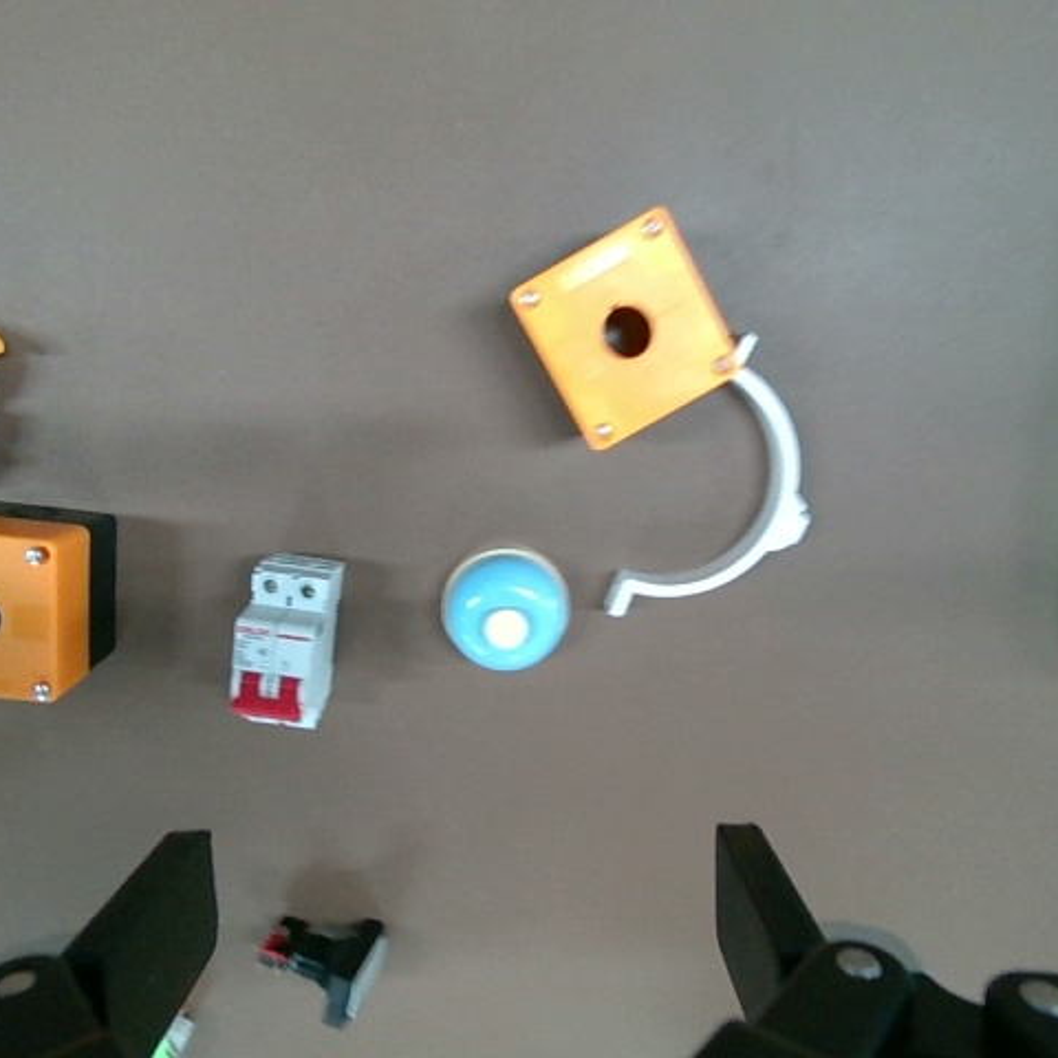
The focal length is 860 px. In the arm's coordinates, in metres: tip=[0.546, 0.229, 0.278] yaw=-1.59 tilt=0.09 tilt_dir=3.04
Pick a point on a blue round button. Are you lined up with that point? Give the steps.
Blue round button: at (503, 600)
Going straight down, the gripper lands at: (498, 534)
Offset right in the image ≈ 0.002 m
Offset up in the image ≈ -0.025 m
Image right, in the arm's axes = (cos(yaw), sin(yaw)) = (cos(-1.59), sin(-1.59)) = (-0.019, -1.000)
Image up, in the arm's axes = (-sin(yaw), cos(yaw)) = (1.000, -0.019)
Move = offset right * image right + offset up * image up = 0.002 * (-0.019, -1.000) + (-0.025) * (1.000, -0.019) = (-0.025, -0.002) m
New position = tip + move = (0.546, 0.229) + (-0.025, -0.002) = (0.521, 0.227) m
Distance to move = sqrt((-0.025)^2 + (-0.002)^2) = 0.025 m
Lined up (within 0.02 m)? 0.025 >= 0.02, so no
